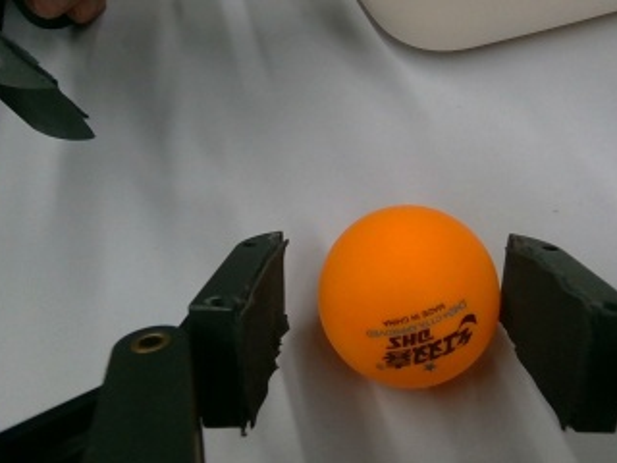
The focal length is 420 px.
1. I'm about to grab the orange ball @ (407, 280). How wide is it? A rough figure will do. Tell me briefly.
4cm
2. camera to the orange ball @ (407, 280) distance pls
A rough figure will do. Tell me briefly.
About 8cm from the camera.
